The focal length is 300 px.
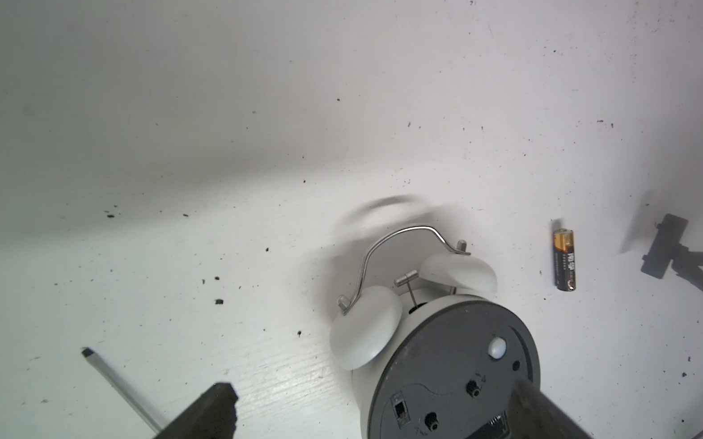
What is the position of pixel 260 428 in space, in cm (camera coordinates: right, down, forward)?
(-5.5, 12.1, 18.9)

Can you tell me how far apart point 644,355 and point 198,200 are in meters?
0.45

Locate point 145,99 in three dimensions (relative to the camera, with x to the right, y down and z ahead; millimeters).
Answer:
(-103, -57, 162)

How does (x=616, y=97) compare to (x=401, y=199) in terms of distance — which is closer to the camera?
(x=401, y=199)

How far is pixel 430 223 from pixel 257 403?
15.6 centimetres

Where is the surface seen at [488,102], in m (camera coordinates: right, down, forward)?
(0.104, -0.083, 0.221)

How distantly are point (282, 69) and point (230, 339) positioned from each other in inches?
5.90

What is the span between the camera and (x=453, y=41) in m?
0.21

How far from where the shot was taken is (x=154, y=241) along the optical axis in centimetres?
16.7

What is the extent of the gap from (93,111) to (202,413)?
14.9 cm

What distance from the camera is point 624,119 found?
26.7cm

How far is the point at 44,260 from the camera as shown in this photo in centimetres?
15.5

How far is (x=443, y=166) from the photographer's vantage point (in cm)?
21.3

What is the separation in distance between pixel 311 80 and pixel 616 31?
0.28 metres

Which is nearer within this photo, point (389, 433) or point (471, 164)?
point (389, 433)

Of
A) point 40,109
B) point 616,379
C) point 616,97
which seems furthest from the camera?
point 616,379

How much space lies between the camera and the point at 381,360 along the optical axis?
0.15 meters

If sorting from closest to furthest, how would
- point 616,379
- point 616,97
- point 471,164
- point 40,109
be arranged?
point 40,109 → point 471,164 → point 616,97 → point 616,379

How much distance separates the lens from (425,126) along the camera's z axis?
20.7cm

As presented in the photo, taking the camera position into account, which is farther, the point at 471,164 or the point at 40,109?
the point at 471,164

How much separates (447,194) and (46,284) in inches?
9.04

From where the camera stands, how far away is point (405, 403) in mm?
157

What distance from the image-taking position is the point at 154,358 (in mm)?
170
